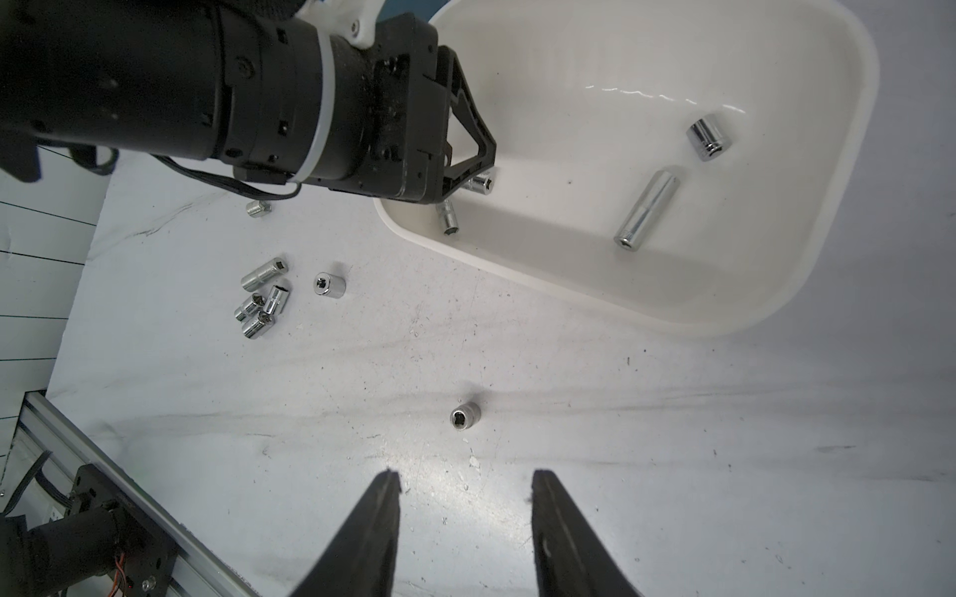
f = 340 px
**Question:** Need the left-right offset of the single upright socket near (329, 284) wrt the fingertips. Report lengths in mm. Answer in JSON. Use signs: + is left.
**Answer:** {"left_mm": 123}

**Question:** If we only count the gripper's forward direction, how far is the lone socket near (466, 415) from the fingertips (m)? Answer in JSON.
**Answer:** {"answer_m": 0.112}

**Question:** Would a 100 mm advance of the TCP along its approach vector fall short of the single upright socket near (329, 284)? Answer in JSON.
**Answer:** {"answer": true}

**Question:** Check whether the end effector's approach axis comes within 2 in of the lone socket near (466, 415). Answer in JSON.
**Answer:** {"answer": false}

